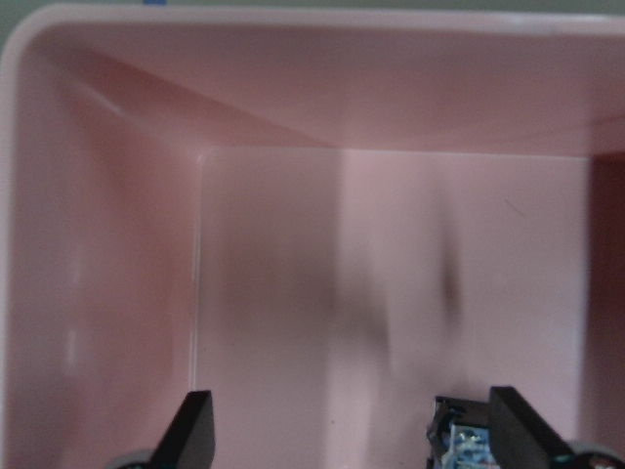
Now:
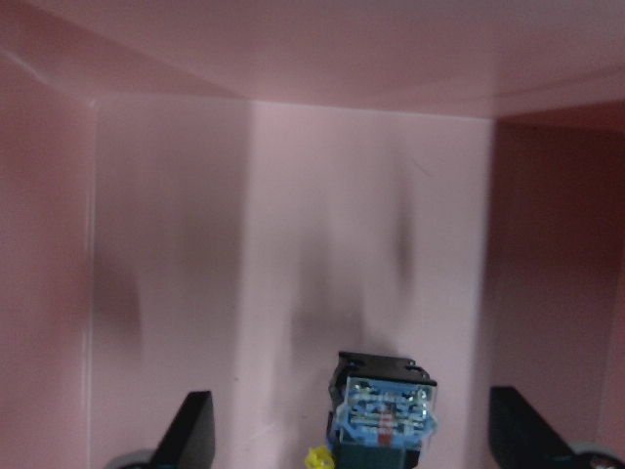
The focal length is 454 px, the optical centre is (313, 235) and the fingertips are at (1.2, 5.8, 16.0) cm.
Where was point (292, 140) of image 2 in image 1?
[382, 185]
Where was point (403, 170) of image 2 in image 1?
[497, 212]
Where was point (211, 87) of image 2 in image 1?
[305, 139]
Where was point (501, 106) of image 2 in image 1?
[596, 144]
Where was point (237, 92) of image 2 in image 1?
[329, 142]
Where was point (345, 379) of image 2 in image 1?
[447, 426]
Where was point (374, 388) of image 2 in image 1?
[480, 437]
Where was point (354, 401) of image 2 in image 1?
[459, 450]
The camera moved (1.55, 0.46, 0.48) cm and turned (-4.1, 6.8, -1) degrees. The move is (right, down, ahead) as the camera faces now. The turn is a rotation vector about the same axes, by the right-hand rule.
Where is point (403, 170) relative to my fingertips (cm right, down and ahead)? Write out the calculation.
Same point in image 1: (497, 212)
Lens distortion: small
With the camera's turn undone = (497, 212) rotated by (4.1, -6.8, 1) degrees = (438, 183)
Shift in x = 438 - 403 = 35 px
Pixels from centre = 438 - 313 = 125 px
Depth = (focal length * move right - pixels from centre * move ahead) / shift = (454 * 1.55 - 125 * 0.48) / 35 = (703.7 - 60) / 35 = 643.7 / 35 = 18.4 cm
Right of the camera = (x - centre x) * depth / focal length = (403 - 313) * 18.4 / 454 = 3.6 cm
Down from the camera = (y - centre y) * depth / focal length = (170 - 235) * 18.4 / 454 = -2.6 cm
Offset = (right, down, depth) - fingertips = (3.6, -2.6, 18.4) - (1.2, 5.8, 16.0) = (2.4, -8.4, 2.4) cm
Would closing now pinch that exact spot? no
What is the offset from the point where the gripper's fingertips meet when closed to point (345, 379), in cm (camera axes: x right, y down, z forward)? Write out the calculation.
Same point in image 1: (447, 426)
Lens distortion: small
With the camera's turn undone = (447, 426) rotated by (4.1, -6.8, 1) degrees = (385, 386)
Shift in x = 385 - 345 = 40 px
Pixels from centre = 385 - 313 = 72 px
Depth = (focal length * move right - pixels from centre * move ahead) / shift = (454 * 1.55 - 72 * 0.48) / 40 = (703.7 - 34.56) / 40 = 669.14 / 40 = 16.7 cm
Right of the camera = (x - centre x) * depth / focal length = (345 - 313) * 16.7 / 454 = 1.2 cm
Down from the camera = (y - centre y) * depth / focal length = (379 - 235) * 16.7 / 454 = 5.3 cm
Offset = (right, down, depth) - fingertips = (1.2, 5.3, 16.7) - (1.2, 5.8, 16.0) = (0.0, -0.5, 0.7) cm
Would closing now pinch that exact spot? maybe
